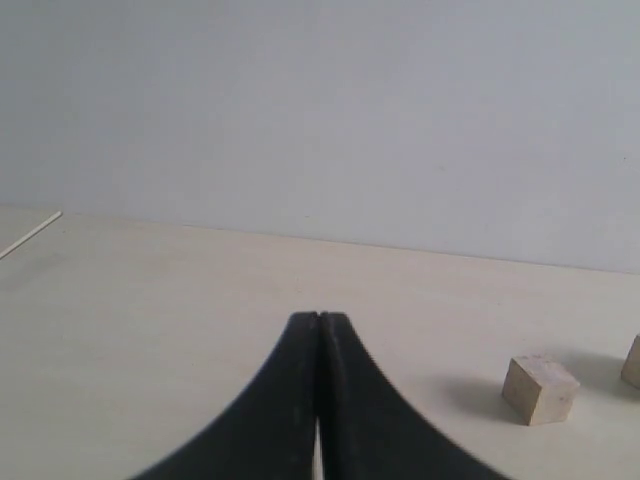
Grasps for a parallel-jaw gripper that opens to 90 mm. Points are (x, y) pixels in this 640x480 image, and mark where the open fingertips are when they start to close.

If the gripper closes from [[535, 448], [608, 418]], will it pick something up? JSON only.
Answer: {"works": false, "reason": "misses"}

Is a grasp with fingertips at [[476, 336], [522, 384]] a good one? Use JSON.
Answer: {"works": false, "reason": "finger_hits_object"}

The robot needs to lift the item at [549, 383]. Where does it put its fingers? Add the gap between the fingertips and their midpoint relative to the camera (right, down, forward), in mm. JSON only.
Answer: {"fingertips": [[505, 365], [585, 431]], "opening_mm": 84, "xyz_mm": [192, 153, 427]}

